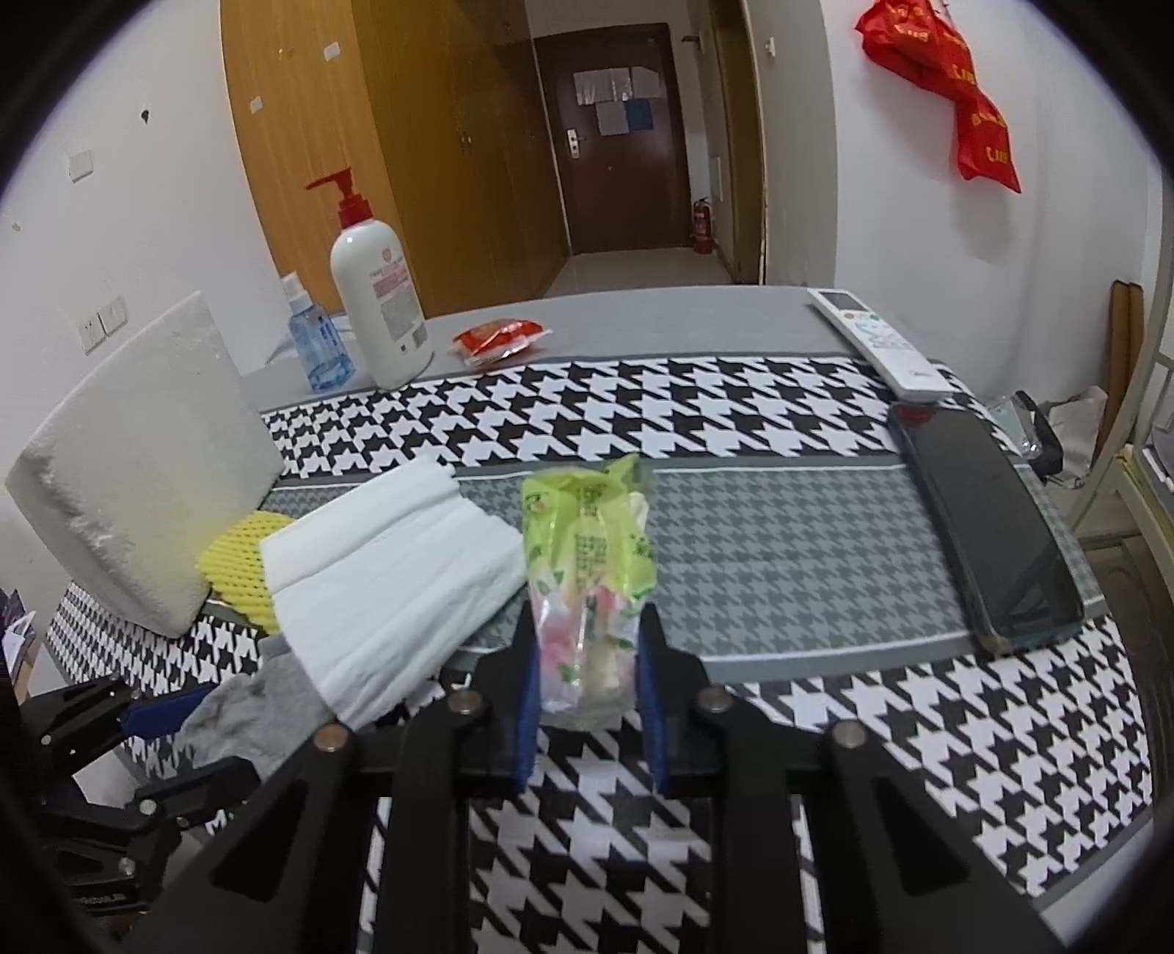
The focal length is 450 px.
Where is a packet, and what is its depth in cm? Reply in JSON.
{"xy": [588, 580], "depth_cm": 11.4}
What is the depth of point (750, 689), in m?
0.142
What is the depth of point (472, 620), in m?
0.173
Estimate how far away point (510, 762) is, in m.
0.065
